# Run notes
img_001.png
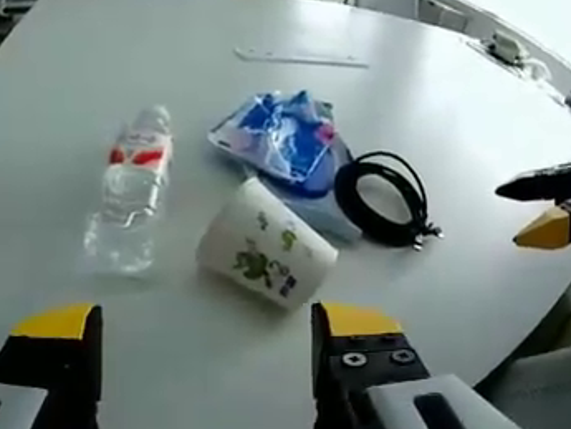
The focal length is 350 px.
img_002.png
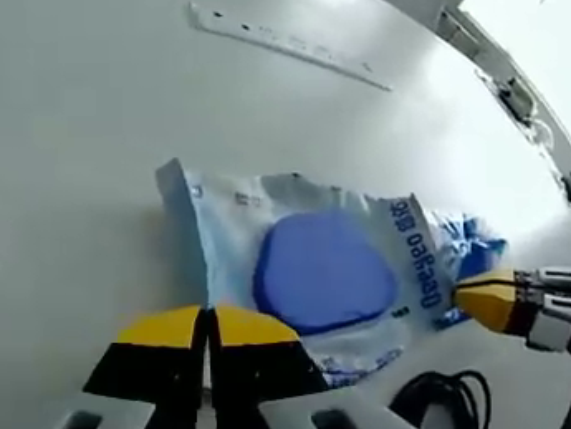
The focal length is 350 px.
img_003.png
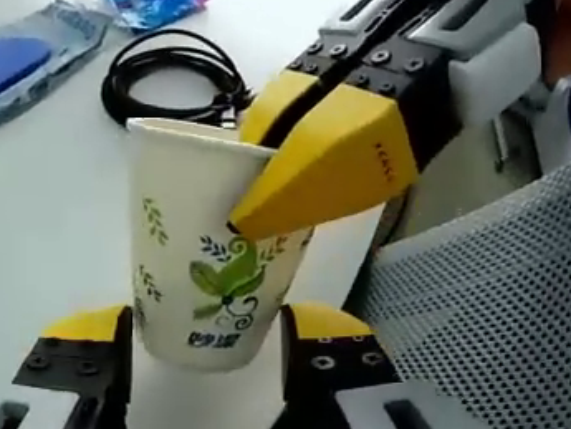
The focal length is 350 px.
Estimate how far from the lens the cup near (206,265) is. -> That's 9.9 centimetres.
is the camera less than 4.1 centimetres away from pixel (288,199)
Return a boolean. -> false
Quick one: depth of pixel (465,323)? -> It's about 14.3 centimetres away.
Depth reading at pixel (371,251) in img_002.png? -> About 22.2 centimetres.
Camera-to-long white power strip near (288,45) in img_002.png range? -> It's roughly 36.0 centimetres from the lens.
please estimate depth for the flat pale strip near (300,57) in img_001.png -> Somewhere near 61.4 centimetres.
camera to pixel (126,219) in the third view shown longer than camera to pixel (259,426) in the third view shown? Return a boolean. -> true
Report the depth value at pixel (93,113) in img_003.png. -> It's roughly 21.0 centimetres from the lens.
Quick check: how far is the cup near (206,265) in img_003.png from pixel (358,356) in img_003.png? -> Roughly 5.0 centimetres in a straight line.
